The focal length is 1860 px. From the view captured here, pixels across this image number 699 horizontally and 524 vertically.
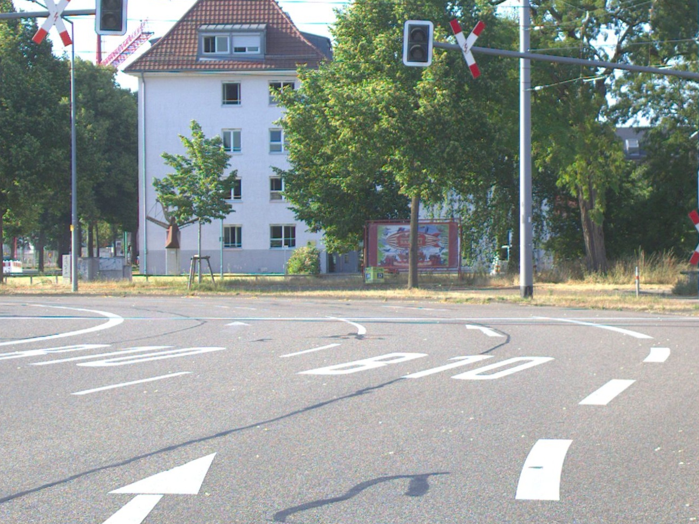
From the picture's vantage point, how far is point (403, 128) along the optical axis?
53658 millimetres

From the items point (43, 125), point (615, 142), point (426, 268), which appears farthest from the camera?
point (43, 125)

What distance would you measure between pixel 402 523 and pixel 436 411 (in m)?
6.06

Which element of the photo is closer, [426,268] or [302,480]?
[302,480]

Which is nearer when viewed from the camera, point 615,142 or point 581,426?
point 581,426

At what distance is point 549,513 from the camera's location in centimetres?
1029

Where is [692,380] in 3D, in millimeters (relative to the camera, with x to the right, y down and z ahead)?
(3675, 1255, 19868)

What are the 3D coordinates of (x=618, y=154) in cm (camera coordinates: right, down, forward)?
(961, -384, 6637)

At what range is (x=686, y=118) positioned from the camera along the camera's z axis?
6820 cm

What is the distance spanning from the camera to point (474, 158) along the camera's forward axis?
53.9 meters

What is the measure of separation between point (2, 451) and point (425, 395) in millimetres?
5814

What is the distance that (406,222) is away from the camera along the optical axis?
69151 mm

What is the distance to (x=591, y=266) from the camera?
65.3 m

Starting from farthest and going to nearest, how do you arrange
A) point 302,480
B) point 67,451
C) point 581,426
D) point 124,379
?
point 124,379
point 581,426
point 67,451
point 302,480

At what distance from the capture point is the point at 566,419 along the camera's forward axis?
15.4 meters

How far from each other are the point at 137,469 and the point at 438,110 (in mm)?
41392

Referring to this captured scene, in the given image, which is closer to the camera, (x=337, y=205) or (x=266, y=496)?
(x=266, y=496)

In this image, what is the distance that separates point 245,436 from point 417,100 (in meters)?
40.3

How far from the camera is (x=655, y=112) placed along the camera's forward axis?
68.8 m

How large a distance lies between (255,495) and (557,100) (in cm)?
4872

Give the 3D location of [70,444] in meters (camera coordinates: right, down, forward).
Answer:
(-1.99, 1.30, 13.23)

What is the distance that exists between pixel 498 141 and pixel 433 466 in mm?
43795

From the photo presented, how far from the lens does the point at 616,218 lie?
201 feet
